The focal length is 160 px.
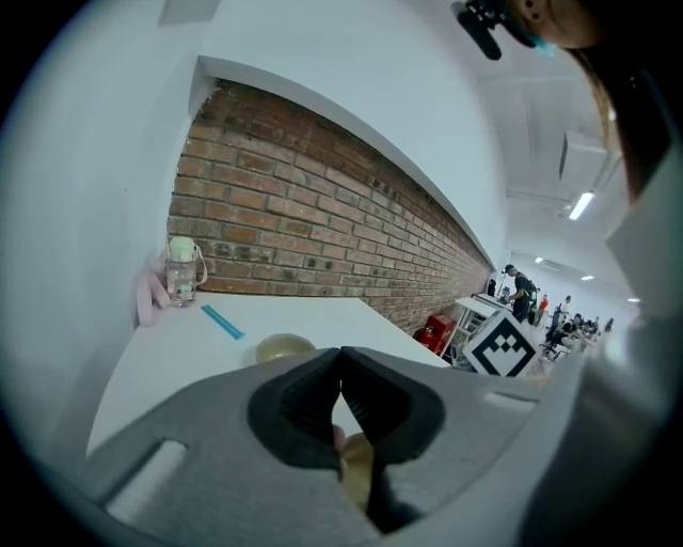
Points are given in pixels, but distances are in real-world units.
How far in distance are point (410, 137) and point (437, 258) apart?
969 mm

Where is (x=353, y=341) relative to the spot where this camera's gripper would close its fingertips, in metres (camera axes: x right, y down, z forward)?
(0.029, 0.155, 0.352)

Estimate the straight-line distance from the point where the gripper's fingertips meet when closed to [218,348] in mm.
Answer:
339

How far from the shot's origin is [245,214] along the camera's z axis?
0.458 m

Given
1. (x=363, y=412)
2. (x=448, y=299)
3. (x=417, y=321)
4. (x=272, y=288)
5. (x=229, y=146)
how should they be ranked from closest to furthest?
(x=363, y=412) → (x=229, y=146) → (x=272, y=288) → (x=417, y=321) → (x=448, y=299)

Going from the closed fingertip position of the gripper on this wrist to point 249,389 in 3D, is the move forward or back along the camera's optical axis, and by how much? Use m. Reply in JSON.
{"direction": "back", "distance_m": 0.058}

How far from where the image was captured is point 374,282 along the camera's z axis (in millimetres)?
875

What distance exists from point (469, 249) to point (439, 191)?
1.416 m

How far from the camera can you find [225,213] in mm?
423

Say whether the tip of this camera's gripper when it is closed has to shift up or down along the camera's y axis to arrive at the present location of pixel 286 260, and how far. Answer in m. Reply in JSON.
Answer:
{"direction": "up", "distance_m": 0.098}

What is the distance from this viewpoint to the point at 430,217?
99.9cm

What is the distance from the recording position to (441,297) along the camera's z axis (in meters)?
1.558

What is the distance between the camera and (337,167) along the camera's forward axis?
1.855 feet

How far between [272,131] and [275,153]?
7.7cm

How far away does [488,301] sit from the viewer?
8.918 feet

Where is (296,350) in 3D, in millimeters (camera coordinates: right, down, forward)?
(-99, 173, 327)

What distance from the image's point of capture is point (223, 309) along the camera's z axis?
16.11 inches

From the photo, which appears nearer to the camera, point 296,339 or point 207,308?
point 296,339

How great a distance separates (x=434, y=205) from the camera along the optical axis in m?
0.991

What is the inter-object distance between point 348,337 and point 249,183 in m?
0.577

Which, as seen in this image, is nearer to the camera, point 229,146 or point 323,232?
point 229,146

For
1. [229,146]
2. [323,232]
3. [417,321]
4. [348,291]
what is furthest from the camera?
[417,321]

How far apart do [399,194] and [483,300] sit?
3.435 metres

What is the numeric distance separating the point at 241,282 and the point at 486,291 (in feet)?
17.833

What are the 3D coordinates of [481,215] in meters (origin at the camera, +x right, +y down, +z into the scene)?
(1.487, -0.603, 1.338)

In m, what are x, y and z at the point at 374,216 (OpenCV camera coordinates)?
(0.155, -0.265, 0.734)

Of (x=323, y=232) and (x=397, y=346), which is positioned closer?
(x=397, y=346)
